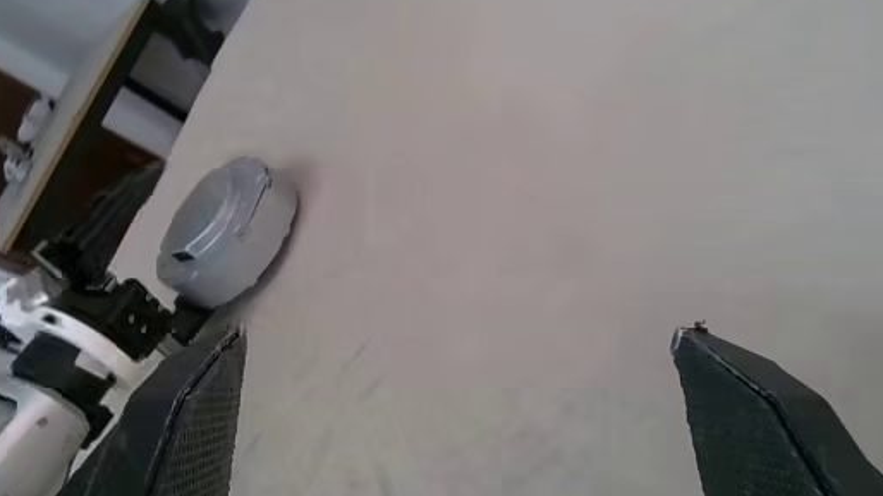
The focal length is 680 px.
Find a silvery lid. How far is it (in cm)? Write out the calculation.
Position in the image: (232, 229)
Edges: (181, 297), (273, 168)
Size in the image = √((273 − 181)² + (297 − 168)²) = 158 px
Actual size ≈ 8.4 cm
Depth = focal length × actual size / size in the image = 680 × 8.4 / 158 = 36.2 cm
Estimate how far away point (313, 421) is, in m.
0.26
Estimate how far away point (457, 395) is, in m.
0.21
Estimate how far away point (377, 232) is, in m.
0.29
